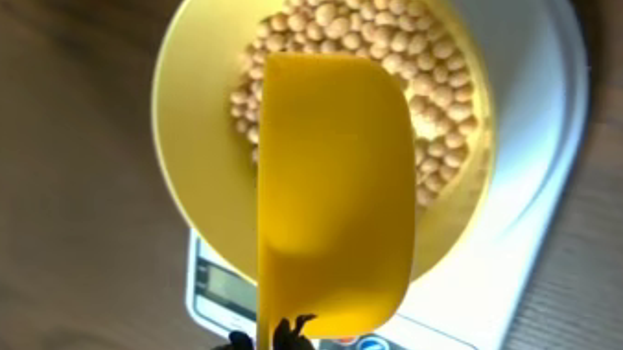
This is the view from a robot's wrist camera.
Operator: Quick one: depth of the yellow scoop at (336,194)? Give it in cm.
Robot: Roughly 11.6 centimeters.
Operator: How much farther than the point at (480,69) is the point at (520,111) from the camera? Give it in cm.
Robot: 4.4 centimeters, approximately.
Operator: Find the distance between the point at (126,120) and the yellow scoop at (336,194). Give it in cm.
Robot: Just about 24.2 centimeters.
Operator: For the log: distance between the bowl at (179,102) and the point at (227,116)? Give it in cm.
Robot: I'd say 2.3 centimeters.
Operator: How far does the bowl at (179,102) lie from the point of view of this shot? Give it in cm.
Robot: Looks like 22.0 centimeters.
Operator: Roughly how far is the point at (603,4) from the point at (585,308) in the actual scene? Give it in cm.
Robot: Around 11.8 centimeters, point to point.
